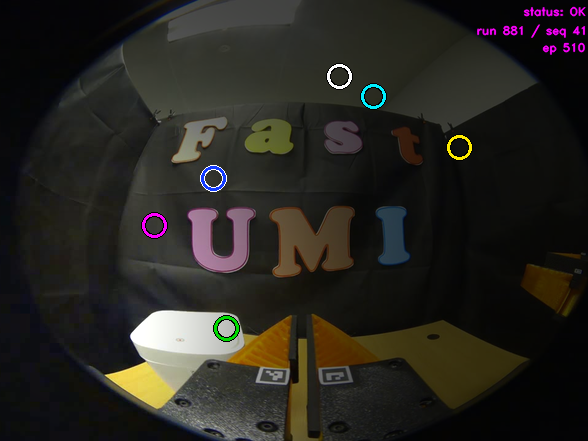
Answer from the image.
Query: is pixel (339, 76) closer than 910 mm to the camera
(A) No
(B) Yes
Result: A
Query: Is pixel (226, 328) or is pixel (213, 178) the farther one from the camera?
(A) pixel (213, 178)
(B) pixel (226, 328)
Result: A
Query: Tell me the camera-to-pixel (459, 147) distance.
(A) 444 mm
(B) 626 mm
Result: B
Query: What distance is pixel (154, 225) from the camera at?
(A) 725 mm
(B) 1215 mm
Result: A
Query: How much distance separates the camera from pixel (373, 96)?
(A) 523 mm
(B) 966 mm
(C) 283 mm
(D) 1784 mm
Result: D
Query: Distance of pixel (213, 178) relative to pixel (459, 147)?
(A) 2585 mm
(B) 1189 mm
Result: B
